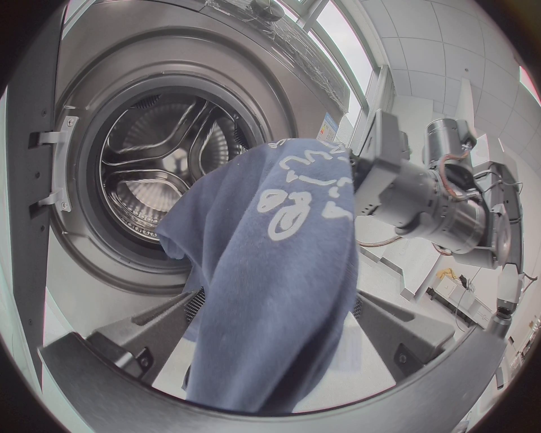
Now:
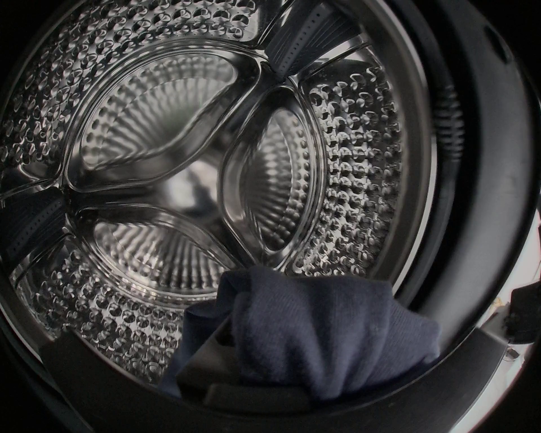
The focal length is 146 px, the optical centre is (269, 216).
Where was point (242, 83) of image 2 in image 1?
[198, 106]
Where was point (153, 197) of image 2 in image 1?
[157, 165]
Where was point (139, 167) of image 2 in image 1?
[150, 151]
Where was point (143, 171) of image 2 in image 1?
[152, 153]
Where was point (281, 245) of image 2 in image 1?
hidden
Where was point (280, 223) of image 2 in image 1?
hidden
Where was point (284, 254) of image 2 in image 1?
hidden
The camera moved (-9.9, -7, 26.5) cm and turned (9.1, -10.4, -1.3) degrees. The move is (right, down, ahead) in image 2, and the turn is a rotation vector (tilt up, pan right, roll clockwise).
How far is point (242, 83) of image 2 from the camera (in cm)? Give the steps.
Match in image 1: (198, 106)
Lens distortion: too large to triangulate
Depth ≈ 17.5 cm
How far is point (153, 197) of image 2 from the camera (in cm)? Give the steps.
Match in image 1: (157, 165)
Lens distortion: too large to triangulate
Depth ≈ 17.5 cm
